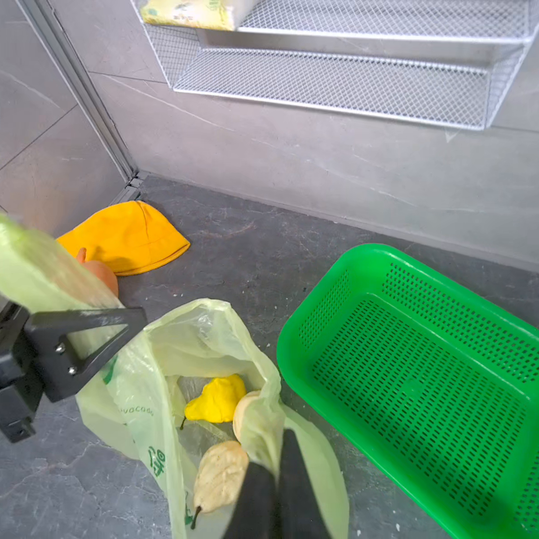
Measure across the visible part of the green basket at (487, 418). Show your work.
True size ~ 26.4 cm
Opposite edges: (405, 492), (510, 314)
Apparent size = sqrt((510 - 405)**2 + (492 - 314)**2) = 207 px
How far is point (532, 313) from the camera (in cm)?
51.9
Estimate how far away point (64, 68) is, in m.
0.618
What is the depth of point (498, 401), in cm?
45.0
